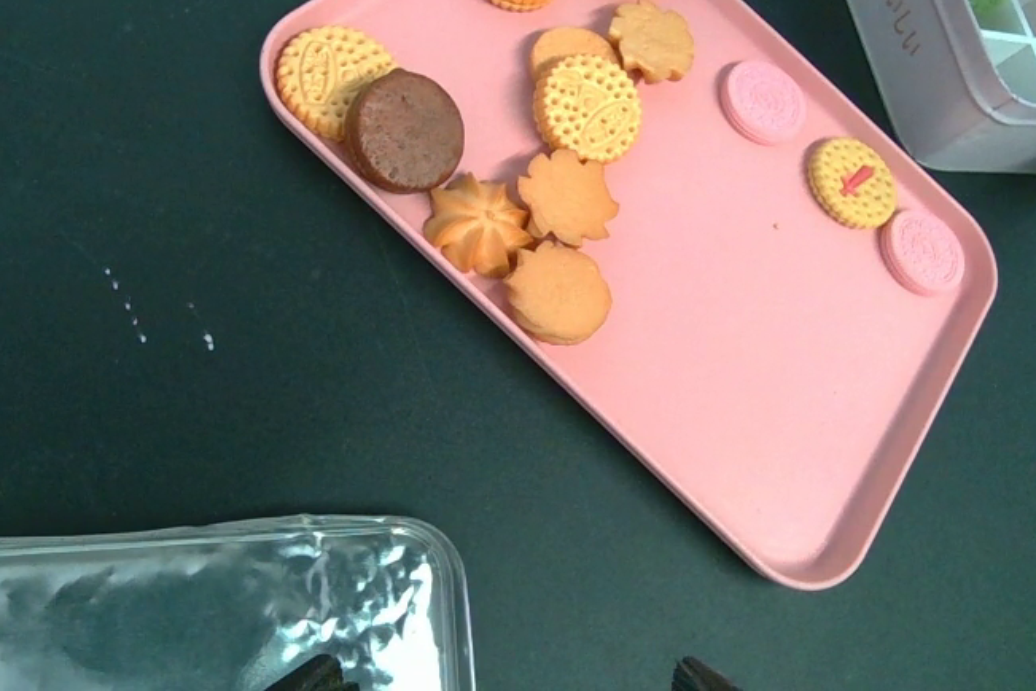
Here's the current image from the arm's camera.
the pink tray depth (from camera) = 29cm.
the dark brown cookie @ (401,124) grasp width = 4cm.
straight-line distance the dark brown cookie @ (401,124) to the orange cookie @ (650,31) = 14cm.
